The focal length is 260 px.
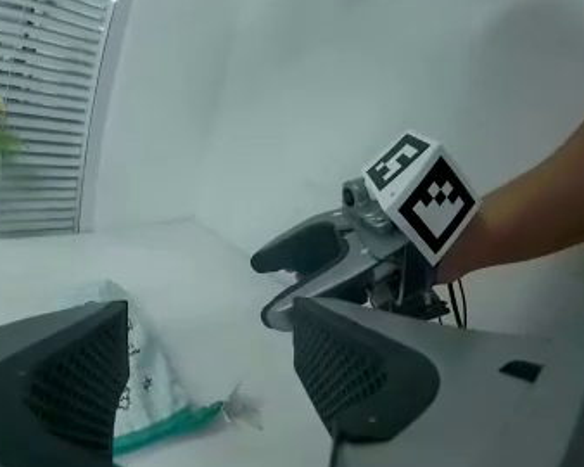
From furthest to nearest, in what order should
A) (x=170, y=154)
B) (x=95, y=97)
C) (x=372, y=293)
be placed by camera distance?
(x=170, y=154) → (x=95, y=97) → (x=372, y=293)

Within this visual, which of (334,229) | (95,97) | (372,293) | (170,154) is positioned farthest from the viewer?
(170,154)

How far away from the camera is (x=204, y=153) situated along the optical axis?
60.5 cm

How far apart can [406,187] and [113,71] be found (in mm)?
498

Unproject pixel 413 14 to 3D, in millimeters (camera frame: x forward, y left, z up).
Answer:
(344, -231, 347)

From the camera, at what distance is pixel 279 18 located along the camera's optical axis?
0.45 m

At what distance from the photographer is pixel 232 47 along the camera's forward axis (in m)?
0.52

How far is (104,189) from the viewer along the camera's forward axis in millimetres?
437

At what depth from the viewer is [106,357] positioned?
68 mm

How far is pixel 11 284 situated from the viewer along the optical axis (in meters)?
0.24

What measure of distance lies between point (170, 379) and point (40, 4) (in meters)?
0.58

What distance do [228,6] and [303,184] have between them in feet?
1.51

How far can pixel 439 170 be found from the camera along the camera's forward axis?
17.6 centimetres

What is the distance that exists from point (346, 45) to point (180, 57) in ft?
1.12

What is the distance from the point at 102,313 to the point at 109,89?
1.573 feet

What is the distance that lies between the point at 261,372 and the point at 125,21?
614mm

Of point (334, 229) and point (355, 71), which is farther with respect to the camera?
point (355, 71)

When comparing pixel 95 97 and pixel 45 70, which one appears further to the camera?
pixel 95 97

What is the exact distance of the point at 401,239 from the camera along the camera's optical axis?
0.20 meters

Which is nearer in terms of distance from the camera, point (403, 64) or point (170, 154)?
point (403, 64)

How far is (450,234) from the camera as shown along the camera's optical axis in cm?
19.1

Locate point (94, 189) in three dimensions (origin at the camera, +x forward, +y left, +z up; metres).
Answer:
(0.419, 0.391, 0.074)

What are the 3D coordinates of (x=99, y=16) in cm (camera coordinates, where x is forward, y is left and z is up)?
(26.8, 32.1, 37.3)
